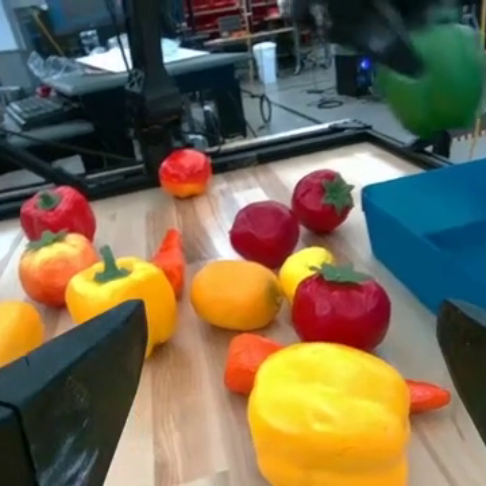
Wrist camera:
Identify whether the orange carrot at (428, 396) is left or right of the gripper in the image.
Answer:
Right.
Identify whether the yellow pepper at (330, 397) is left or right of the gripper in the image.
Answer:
Right.
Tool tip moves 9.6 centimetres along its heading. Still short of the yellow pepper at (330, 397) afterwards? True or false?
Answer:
False.
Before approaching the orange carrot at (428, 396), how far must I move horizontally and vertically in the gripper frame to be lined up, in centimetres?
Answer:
Right 9.4 centimetres, down 11.9 centimetres.
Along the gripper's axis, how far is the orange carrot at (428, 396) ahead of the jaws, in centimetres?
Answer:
11.7 centimetres.
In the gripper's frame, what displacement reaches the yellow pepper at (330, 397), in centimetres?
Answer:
Right 2.5 centimetres, down 8.3 centimetres, forward 7.3 centimetres.
